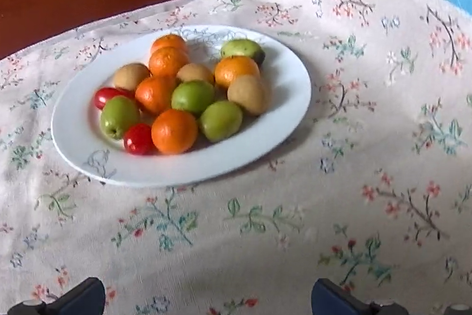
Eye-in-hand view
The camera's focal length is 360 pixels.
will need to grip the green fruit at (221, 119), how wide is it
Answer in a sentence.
The green fruit at (221, 119) is roughly 2.9 cm across.
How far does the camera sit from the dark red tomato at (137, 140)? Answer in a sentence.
The dark red tomato at (137, 140) sits 22.1 cm from the camera.
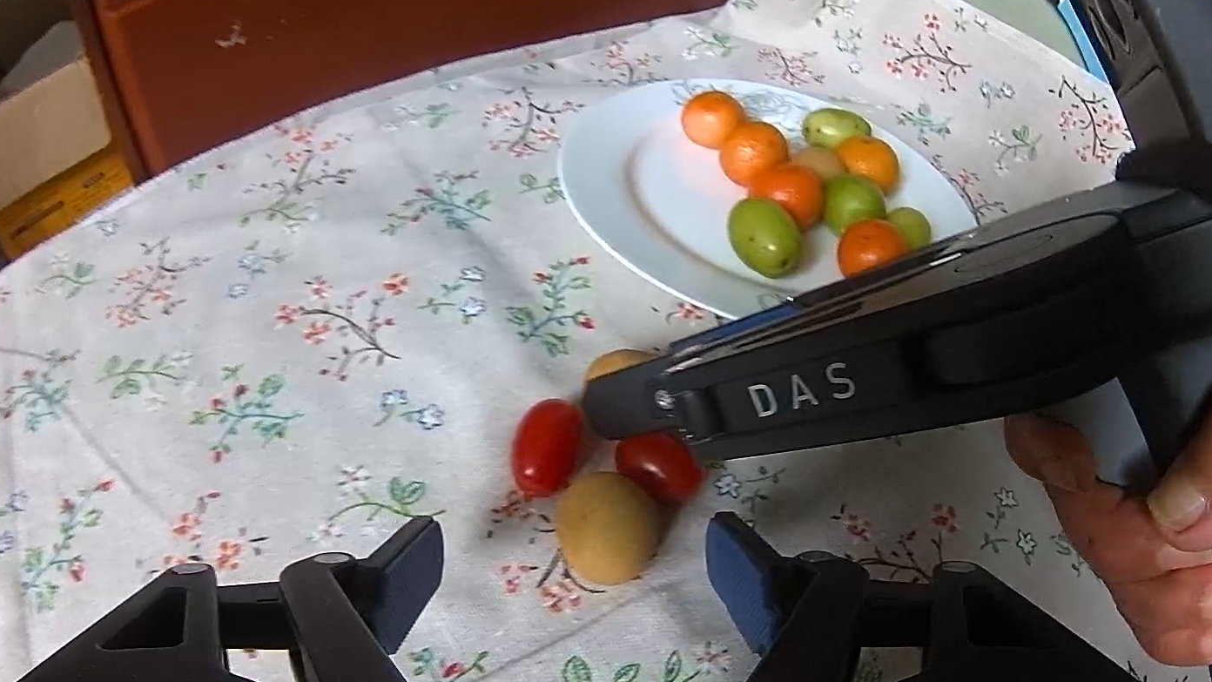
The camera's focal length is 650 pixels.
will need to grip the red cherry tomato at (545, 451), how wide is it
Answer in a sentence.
The red cherry tomato at (545, 451) is roughly 1.9 cm across.
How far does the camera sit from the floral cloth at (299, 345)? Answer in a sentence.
The floral cloth at (299, 345) sits 22.5 cm from the camera.
